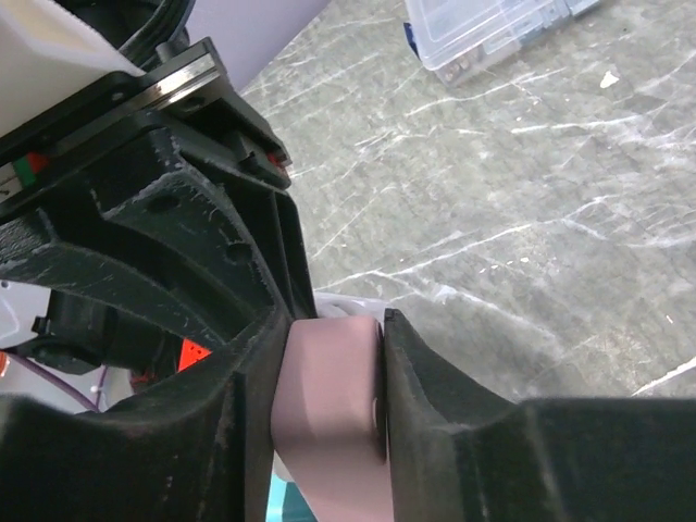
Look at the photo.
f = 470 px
Can you tell if the surface at (567, 198) is more than 20 inches away from the camera?
(A) No (B) Yes
-> (A) No
distance from camera to the surface at (632, 232)?
(A) 5.4 inches (B) 1.3 inches (C) 2.7 inches (D) 11.0 inches
-> (D) 11.0 inches
Looking at this photo, what's the depth of the surface at (117, 340)?
(A) 18.1 inches (B) 8.2 inches (C) 1.7 inches (D) 3.7 inches
-> (A) 18.1 inches
how far away is the surface at (286, 318) from the camera in this shot
(A) 1.2 inches (B) 2.6 inches (C) 5.6 inches (D) 0.6 inches
-> (C) 5.6 inches
The surface at (307, 48) is how far from the camera?
(A) 13.2 inches (B) 21.4 inches
-> (B) 21.4 inches
What's the straight distance from the surface at (567, 198) over to the surface at (307, 48)?
(A) 3.6 inches (B) 7.2 inches (C) 1.8 inches (D) 14.4 inches
-> (D) 14.4 inches
Estimate the camera's range to the surface at (589, 308).
(A) 18.9 inches (B) 11.0 inches
-> (B) 11.0 inches
